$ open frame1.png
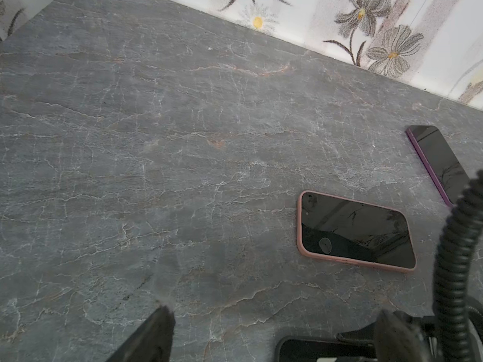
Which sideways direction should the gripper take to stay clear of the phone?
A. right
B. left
B
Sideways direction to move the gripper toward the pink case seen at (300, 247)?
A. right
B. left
A
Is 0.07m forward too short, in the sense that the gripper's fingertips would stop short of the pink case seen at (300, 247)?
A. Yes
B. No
A
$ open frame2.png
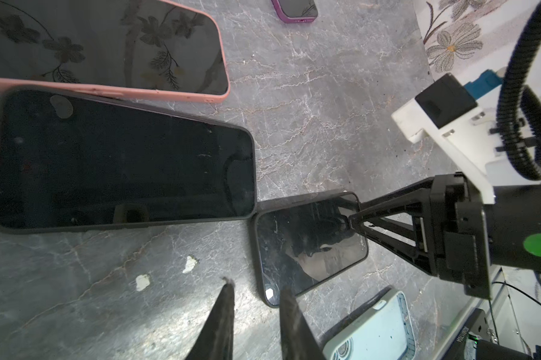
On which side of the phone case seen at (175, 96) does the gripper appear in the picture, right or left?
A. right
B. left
A
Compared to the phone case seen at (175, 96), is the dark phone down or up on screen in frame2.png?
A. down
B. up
A
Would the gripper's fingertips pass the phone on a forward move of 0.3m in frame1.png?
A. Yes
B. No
A
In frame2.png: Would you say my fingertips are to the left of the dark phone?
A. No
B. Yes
A
